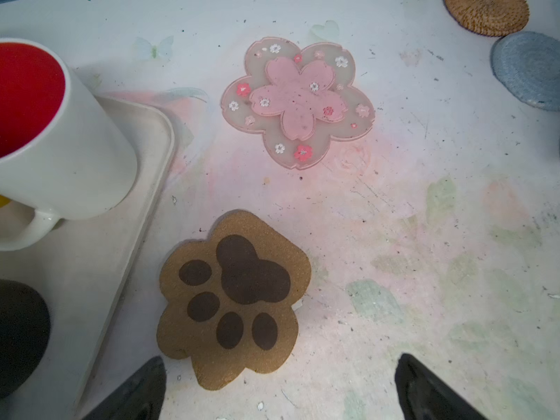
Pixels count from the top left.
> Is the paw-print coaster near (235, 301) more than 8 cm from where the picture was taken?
Yes.
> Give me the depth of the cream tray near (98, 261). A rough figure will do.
Roughly 19 cm.
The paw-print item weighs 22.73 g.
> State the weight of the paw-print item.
22.73 g
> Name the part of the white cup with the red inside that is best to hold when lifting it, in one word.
Handle
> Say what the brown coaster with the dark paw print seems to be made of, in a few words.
Cork or a cork-like material
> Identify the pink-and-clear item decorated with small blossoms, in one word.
Coaster
